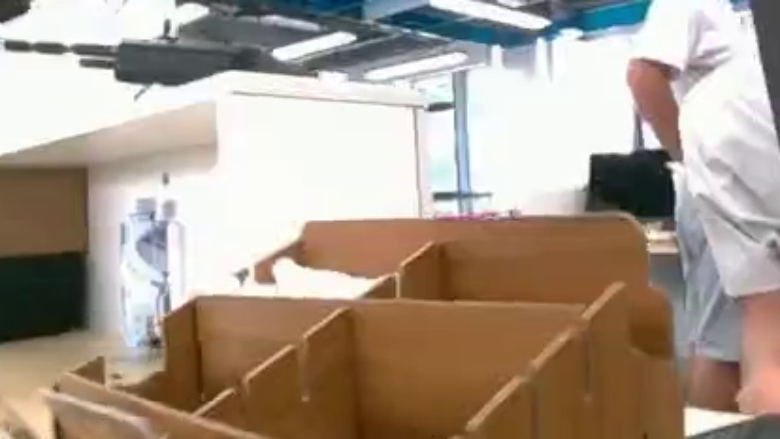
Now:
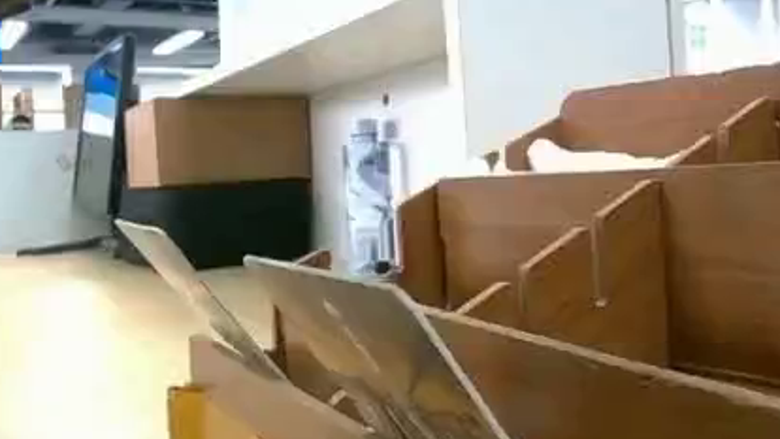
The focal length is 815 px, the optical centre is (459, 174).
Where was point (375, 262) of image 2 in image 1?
[149, 338]
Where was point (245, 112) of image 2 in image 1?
[17, 185]
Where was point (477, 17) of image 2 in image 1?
[245, 129]
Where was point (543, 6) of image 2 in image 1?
[306, 118]
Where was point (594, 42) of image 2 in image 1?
[351, 148]
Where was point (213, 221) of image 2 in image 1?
out of view
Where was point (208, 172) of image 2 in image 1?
out of view
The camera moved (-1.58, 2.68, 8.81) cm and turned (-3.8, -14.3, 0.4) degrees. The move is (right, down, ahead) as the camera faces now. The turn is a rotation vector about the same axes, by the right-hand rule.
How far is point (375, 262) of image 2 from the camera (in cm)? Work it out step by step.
Match in image 1: (149, 338)
Lens distortion: small
With the camera's turn undone = (149, 338) rotated by (3.8, 14.3, -0.4) degrees = (369, 276)
Disparity in y = 276 − 262 = 14 px
Pixels from centre = 276 − 174 = 102 px
Depth = (focal length × move down − pixels from centre × move ahead) / disparity = (815 × 2.68 − 102 × 8.81) / 14 = (2184.2 − 898.62) / 14 = 1285.58 / 14 = 91.8 cm
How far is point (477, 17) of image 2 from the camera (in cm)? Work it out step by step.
Match in image 1: (245, 129)
Lens distortion: small
With the camera's turn undone = (245, 129) rotated by (3.8, 14.3, -0.4) degrees = (452, 77)
Disparity in y = 77 − 17 = 60 px
Pixels from centre = 77 − 174 = -97 px
Depth = (focal length × move down − pixels from centre × move ahead) / disparity = (815 × 2.68 − (-97) × 8.81) / 60 = (2184.2 − (-854.57)) / 60 = 3038.77 / 60 = 50.6 cm
